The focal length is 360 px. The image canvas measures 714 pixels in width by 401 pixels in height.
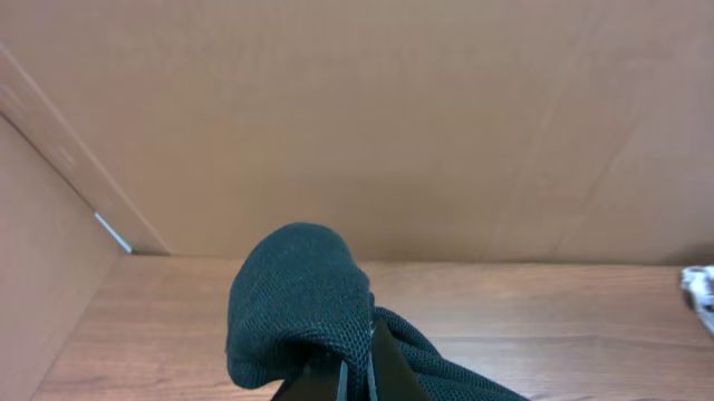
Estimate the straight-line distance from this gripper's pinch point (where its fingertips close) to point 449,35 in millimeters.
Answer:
391

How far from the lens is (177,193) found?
62.1cm

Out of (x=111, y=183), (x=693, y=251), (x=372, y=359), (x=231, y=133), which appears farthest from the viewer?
(x=693, y=251)

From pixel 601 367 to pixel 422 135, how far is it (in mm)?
505

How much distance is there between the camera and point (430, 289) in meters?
0.723

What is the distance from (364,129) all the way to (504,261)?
454mm

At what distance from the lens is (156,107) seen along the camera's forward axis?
48.3 cm

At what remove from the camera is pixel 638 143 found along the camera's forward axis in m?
0.521

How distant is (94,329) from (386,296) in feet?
1.832

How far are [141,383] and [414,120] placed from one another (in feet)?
2.036

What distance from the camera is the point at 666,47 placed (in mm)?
414

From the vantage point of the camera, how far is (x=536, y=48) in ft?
1.352

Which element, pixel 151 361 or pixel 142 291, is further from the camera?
pixel 142 291

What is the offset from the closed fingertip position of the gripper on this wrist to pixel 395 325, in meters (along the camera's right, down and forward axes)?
(0.011, 0.001, 0.005)

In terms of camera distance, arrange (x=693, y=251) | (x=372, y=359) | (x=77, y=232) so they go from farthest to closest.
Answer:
(x=693, y=251) → (x=77, y=232) → (x=372, y=359)

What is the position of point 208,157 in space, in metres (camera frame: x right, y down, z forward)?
(-0.229, -0.067, 0.551)

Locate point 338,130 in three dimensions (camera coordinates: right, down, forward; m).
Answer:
(-0.028, -0.099, 0.507)

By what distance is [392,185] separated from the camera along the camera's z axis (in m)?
0.588

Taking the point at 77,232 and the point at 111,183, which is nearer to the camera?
the point at 111,183

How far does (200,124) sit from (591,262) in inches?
31.15

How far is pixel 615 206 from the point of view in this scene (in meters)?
0.626

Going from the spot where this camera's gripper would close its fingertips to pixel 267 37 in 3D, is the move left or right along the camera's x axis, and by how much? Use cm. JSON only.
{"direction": "left", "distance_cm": 10.2}

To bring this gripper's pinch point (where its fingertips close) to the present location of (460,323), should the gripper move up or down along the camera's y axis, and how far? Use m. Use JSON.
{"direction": "down", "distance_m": 0.193}

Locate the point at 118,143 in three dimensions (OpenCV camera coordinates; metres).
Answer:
(-0.357, -0.087, 0.536)

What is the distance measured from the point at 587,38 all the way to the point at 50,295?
2.940ft

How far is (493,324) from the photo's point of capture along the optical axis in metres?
0.667

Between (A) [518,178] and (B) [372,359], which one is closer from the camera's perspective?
(B) [372,359]
